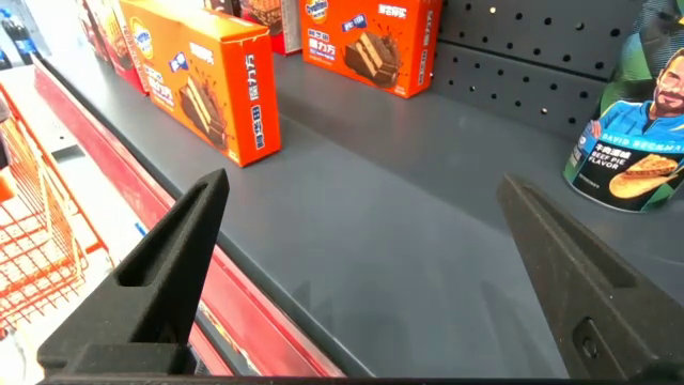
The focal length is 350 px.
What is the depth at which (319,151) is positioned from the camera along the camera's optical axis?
27.8 cm

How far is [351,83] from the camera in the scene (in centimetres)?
36.6

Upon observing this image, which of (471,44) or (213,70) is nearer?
(213,70)

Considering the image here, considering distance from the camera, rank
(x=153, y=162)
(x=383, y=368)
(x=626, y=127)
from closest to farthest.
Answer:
(x=383, y=368), (x=626, y=127), (x=153, y=162)

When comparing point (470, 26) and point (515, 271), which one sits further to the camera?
point (470, 26)

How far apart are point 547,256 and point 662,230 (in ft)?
0.625

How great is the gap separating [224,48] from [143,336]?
194 mm

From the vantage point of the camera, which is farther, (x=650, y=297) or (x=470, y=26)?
(x=470, y=26)

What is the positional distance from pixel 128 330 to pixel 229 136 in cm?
20.9

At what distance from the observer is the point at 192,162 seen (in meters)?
0.273

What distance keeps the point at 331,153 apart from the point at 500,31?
18.8 centimetres

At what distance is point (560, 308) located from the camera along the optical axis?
0.089m

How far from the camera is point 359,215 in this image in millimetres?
228

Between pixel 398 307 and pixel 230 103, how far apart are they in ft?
0.552

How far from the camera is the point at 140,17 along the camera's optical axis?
28.8cm

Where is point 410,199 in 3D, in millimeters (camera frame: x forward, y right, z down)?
(238, 47, 5)

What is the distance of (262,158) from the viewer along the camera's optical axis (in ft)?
0.893

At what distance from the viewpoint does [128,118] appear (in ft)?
1.081

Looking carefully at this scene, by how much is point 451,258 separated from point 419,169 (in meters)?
0.080

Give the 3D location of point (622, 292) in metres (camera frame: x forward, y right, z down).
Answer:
(0.075, 0.060, 0.021)

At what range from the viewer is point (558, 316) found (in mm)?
90

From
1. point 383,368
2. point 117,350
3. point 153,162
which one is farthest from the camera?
point 153,162

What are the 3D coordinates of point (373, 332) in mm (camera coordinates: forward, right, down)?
(172, 15, 68)
